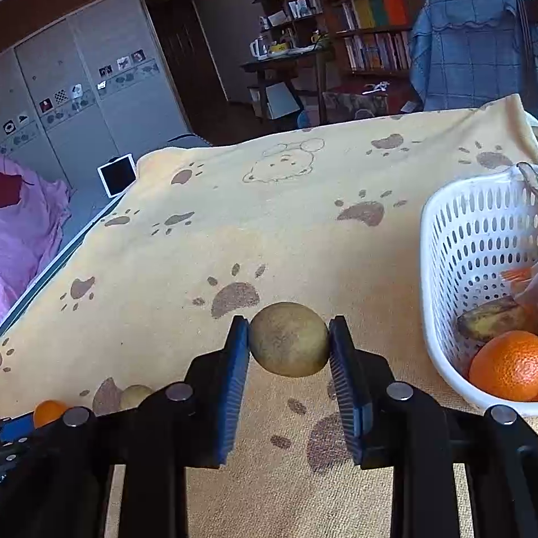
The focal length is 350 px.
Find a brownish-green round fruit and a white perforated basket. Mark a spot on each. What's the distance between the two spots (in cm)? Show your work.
Brownish-green round fruit: pixel (288, 339), depth ~ 11.1 cm
White perforated basket: pixel (459, 231), depth ~ 22.1 cm
Gap across the image ~ 12.6 cm
Depth gap = 22.1 - 11.1 = 11.0 cm
Distance = sqrt(gap across the image**2 + depth gap**2) = sqrt(12.6**2 + 11.0**2) = 16.7 cm
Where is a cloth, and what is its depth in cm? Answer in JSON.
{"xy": [268, 220], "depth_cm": 37.0}
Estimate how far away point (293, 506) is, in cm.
14.7
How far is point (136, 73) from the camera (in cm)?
325.1
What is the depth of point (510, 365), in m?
0.120
